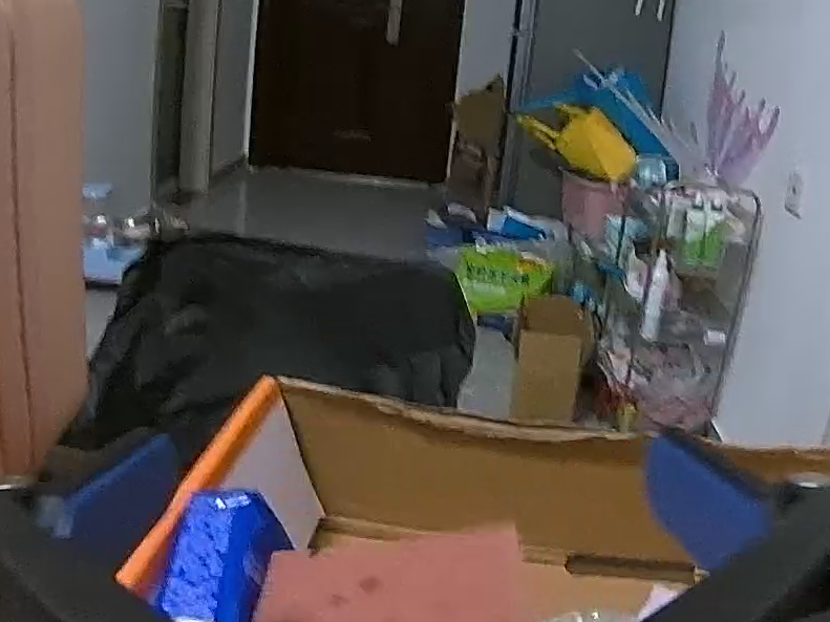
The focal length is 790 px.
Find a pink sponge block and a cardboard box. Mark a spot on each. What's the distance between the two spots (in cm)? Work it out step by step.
Pink sponge block: pixel (443, 592), depth ~ 18.1 cm
Cardboard box: pixel (553, 331), depth ~ 191.5 cm
Gap across the image ~ 36.3 cm
Depth gap = 191.5 - 18.1 = 173.4 cm
Total distance = sqrt(gap across the image**2 + depth gap**2) = sqrt(36.3**2 + 173.4**2) = 177.2 cm
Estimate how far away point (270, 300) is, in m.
1.05
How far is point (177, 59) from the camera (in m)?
3.54
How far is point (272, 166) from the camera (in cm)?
463.6
